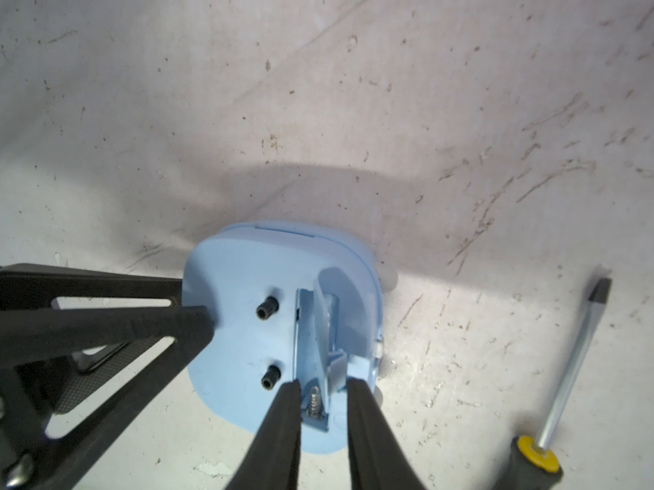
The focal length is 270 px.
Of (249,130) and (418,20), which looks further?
(249,130)

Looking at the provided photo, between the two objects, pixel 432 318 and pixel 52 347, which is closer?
pixel 52 347

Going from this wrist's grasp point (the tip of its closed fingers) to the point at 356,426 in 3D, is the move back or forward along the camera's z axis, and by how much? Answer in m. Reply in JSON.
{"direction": "back", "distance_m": 0.021}

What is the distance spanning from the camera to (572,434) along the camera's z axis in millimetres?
125

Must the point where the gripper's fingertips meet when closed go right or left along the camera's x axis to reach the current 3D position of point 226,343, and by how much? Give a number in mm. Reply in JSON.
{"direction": "left", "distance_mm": 44}

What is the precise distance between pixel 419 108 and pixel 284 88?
0.207 feet

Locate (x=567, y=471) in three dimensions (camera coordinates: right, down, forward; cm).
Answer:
(10.8, 9.5, 12.9)

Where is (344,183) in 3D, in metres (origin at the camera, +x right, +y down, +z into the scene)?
(0.008, -0.027, 0.132)

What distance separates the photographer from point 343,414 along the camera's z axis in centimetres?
11.3

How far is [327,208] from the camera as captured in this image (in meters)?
0.136

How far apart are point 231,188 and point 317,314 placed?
0.296ft

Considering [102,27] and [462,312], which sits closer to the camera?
[462,312]

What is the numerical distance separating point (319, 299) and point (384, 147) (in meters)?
0.070

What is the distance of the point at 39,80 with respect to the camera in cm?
17.9

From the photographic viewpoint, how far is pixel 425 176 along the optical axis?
12.1 cm

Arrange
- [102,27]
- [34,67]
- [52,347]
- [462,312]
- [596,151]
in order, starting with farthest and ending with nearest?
[34,67]
[102,27]
[462,312]
[596,151]
[52,347]

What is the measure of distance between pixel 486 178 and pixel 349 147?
5.9 centimetres

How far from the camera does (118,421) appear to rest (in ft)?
0.321

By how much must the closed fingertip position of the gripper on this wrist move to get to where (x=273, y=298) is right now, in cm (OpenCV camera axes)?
(-2.0, -2.9, 1.4)

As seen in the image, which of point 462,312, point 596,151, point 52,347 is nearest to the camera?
point 52,347

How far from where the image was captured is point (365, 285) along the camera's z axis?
0.102 metres

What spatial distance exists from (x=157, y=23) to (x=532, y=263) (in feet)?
0.702

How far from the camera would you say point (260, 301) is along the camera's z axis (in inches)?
4.46

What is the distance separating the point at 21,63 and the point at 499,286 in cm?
32.0

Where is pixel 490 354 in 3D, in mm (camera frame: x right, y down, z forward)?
(74, 46, 128)

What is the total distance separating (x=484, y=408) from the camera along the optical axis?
0.440 ft

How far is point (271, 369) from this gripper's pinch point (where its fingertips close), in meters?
0.030
